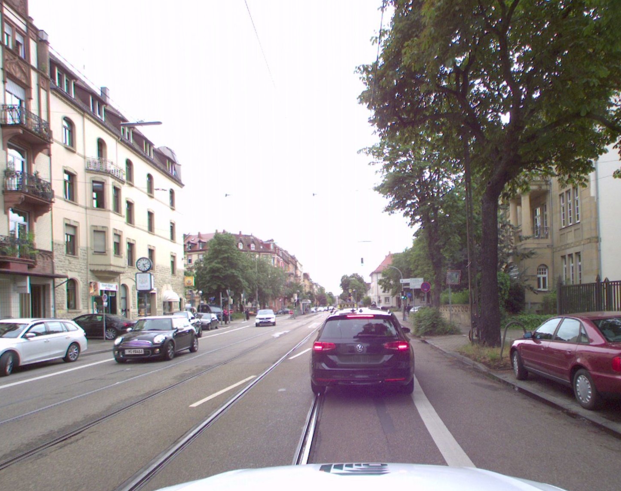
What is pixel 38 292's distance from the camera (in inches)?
1036

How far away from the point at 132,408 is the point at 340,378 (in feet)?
10.9

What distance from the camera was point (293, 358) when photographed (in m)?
12.4

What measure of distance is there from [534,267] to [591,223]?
506 cm

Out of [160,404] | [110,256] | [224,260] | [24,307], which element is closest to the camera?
[160,404]

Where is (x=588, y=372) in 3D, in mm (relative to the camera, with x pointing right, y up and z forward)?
(4112, -1832, 5597)

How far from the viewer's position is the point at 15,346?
11.9 m

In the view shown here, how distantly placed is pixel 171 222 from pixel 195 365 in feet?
119

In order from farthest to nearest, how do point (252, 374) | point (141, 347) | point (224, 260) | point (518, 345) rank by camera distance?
point (224, 260)
point (141, 347)
point (252, 374)
point (518, 345)

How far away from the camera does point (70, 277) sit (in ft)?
93.1

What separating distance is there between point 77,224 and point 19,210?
15.7 ft

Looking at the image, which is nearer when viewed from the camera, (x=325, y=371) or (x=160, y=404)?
(x=325, y=371)

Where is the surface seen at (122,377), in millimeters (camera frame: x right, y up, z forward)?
(-4450, -3152, 10085)

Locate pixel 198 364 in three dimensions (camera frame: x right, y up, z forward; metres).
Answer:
(-3.16, -3.40, 11.94)

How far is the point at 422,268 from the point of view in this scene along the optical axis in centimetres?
4874

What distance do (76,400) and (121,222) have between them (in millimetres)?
27971

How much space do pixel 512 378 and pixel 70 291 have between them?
28.9m

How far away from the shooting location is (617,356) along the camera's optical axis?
205 inches

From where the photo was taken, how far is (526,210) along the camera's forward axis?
91.6ft

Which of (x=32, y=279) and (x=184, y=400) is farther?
(x=32, y=279)

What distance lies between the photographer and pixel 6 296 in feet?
76.4

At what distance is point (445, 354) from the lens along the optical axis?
509 inches

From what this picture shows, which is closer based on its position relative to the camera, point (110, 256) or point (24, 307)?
point (24, 307)
